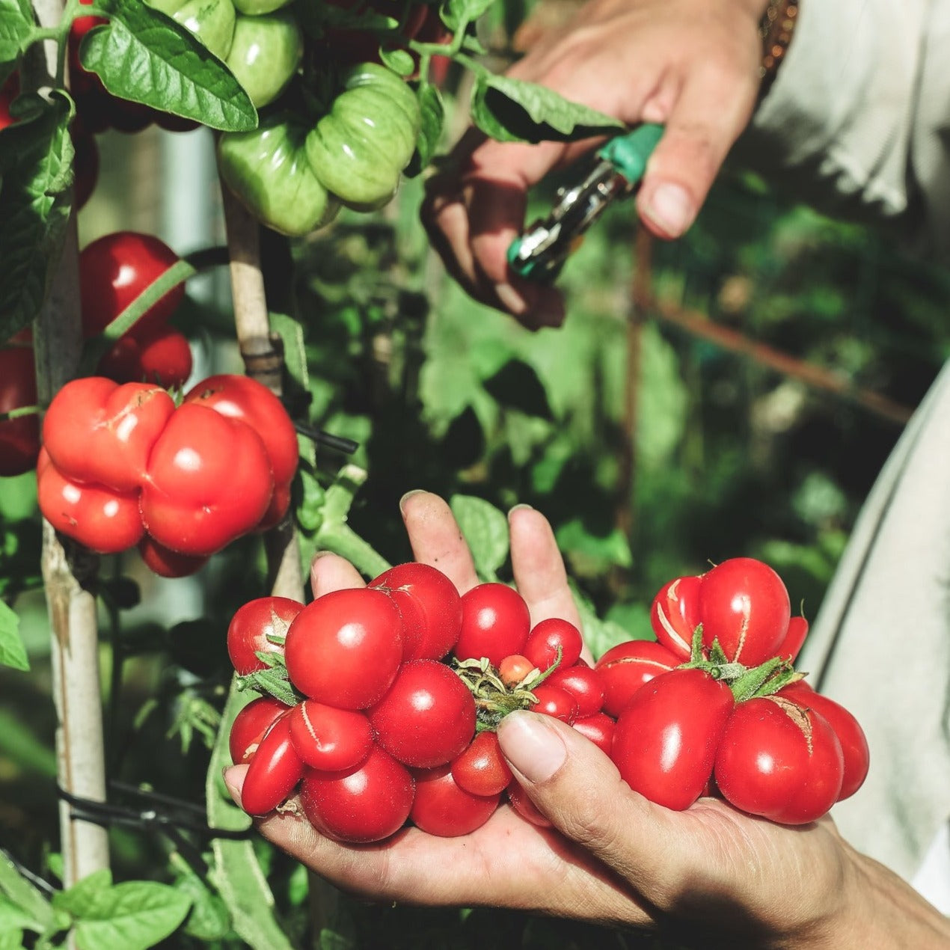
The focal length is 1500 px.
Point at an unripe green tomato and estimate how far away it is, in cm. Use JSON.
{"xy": [366, 137], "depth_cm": 40.4}
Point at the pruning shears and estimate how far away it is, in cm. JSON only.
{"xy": [583, 204], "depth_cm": 52.3}
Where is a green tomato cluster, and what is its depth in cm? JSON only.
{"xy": [326, 154], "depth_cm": 40.7}
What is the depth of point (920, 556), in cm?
56.0
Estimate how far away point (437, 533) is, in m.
0.460
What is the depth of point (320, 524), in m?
0.463
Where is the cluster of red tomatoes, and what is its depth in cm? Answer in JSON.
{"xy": [489, 663], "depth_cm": 42.1}
